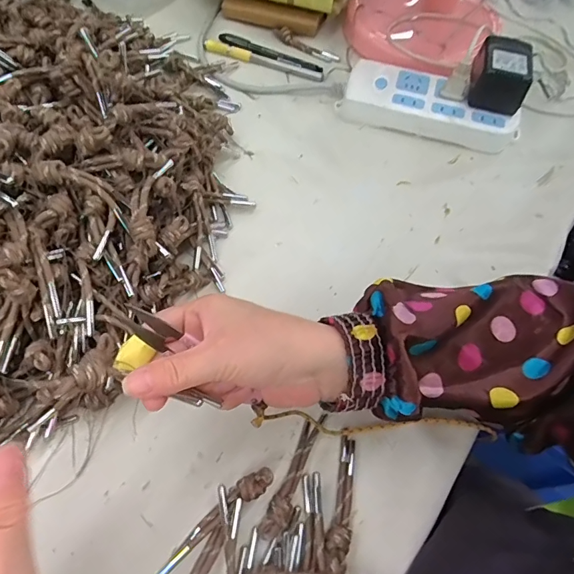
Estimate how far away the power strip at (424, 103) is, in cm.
49.1
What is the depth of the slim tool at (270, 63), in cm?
53.0
